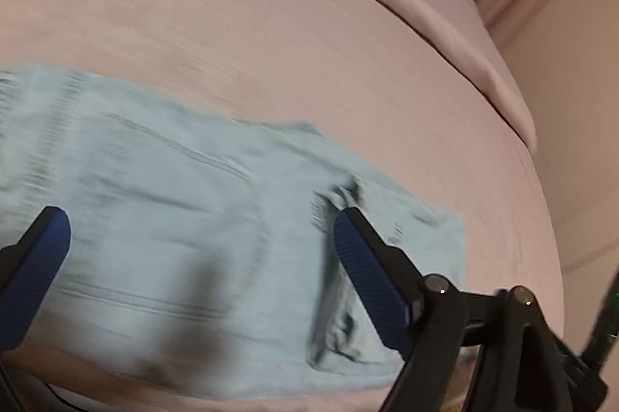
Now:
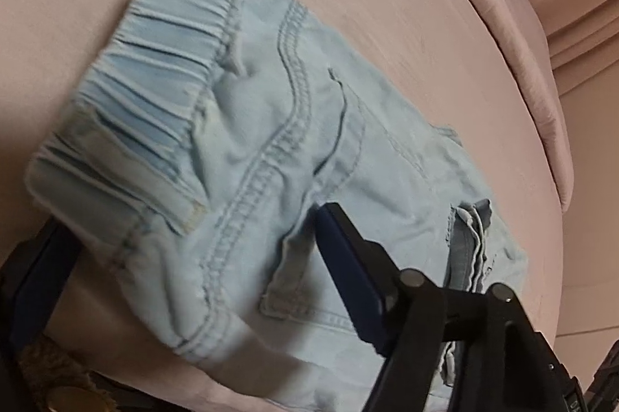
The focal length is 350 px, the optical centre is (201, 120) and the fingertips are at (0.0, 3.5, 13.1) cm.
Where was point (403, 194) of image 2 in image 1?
[201, 193]
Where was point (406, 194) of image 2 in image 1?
[207, 193]
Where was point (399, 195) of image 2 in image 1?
[196, 194]
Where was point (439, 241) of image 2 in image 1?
[296, 227]
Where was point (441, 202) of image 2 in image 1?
[294, 192]
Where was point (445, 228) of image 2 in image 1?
[308, 214]
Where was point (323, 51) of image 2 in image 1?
[106, 99]
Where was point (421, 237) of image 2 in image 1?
[239, 227]
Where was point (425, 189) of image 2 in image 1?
[236, 185]
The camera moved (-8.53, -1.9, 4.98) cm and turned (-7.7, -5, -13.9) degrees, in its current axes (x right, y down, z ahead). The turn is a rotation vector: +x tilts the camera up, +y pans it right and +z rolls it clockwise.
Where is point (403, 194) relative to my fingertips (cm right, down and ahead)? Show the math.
Same point in image 1: (201, 193)
Lens distortion: too large to triangulate
Depth by eye ≈ 13.9 cm
Right of the camera ≈ 9.3 cm
Down from the camera ≈ 3.4 cm
From the fingertips = (right, down, depth) − fingertips = (9.3, 3.4, 13.9) − (0.0, 3.5, 13.1) = (9.3, -0.1, 0.8) cm
Would closing now pinch that exact spot? no
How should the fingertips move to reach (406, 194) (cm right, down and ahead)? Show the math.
Same point in image 1: (207, 193)
Lens distortion: too large to triangulate
Depth by eye ≈ 14.1 cm
Right of the camera ≈ 9.6 cm
Down from the camera ≈ 3.5 cm
From the fingertips = (right, down, depth) − fingertips = (9.6, 3.5, 14.1) − (0.0, 3.5, 13.1) = (9.6, 0.0, 1.0) cm
Would closing now pinch that exact spot? no
